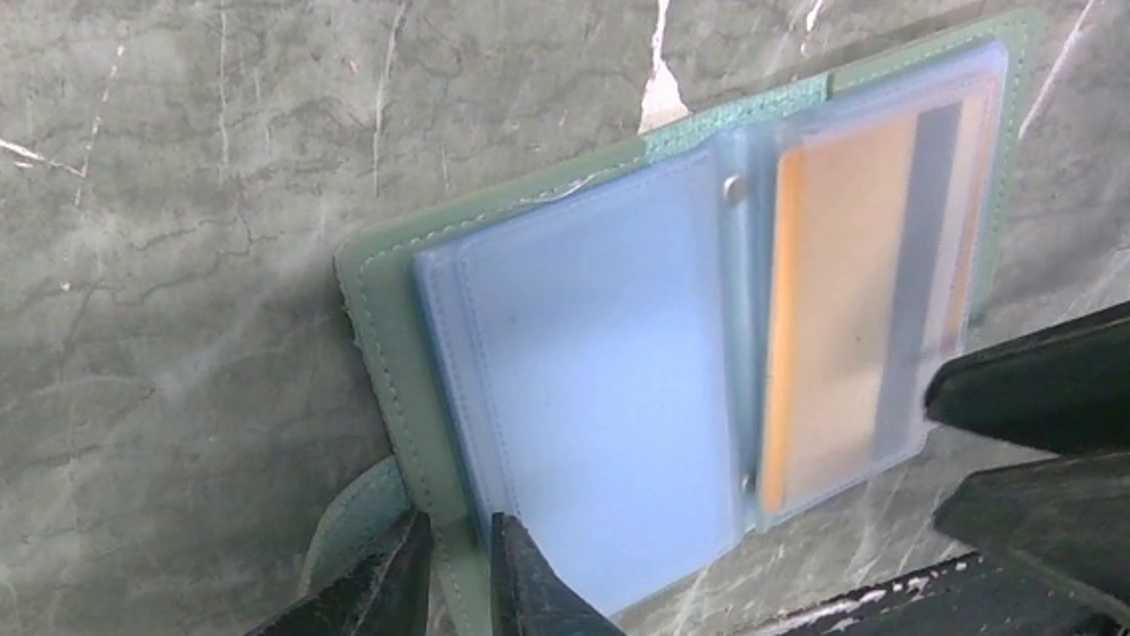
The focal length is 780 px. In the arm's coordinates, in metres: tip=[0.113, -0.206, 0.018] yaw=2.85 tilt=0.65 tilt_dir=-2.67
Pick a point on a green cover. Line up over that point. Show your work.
Green cover: at (375, 266)
Going straight down, the gripper lands at: (476, 514)
Gap right in the picture ~ -0.017 m
Gap up in the picture ~ 0.051 m
Picture right, in the arm's axes = (cos(yaw), sin(yaw)) = (cos(2.85), sin(2.85)) = (-0.958, 0.287)
Picture up, in the arm's axes = (-sin(yaw), cos(yaw)) = (-0.287, -0.958)
Move = gap right * picture right + gap up * picture up = -0.017 * (-0.958, 0.287) + 0.051 * (-0.287, -0.958) = (0.002, -0.054) m
Target = tip + move = (0.113, -0.206) + (0.002, -0.054) = (0.115, -0.260) m
Length of the move = sqrt(0.002**2 + (-0.054)**2) = 0.054 m
Lined up already (within 0.02 m)? 0.054 >= 0.02, so no
